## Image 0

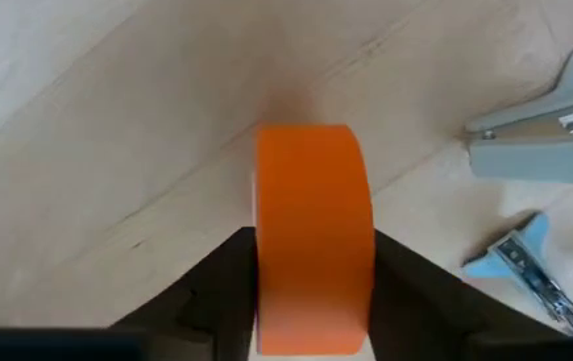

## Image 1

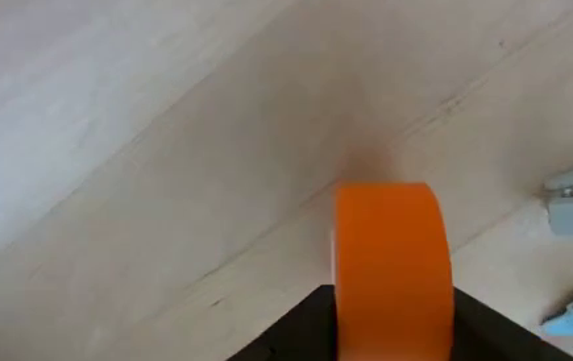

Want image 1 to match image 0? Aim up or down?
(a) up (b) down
b
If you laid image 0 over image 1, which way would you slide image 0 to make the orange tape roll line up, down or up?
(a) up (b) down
b
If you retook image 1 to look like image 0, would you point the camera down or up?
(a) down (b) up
a
